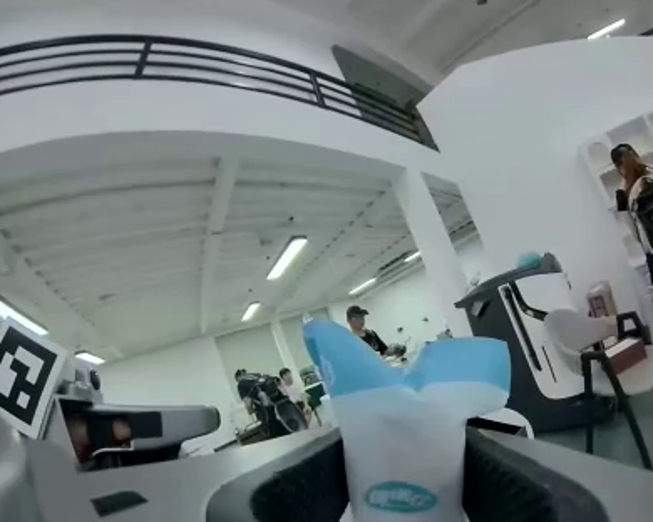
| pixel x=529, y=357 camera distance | 108 centimeters |
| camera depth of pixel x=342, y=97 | 309 centimeters |
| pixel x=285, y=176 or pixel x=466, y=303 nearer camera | Pixel x=466, y=303 |
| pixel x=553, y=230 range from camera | 190 centimeters |
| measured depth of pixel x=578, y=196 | 166 centimeters |
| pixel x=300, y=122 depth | 200 centimeters |
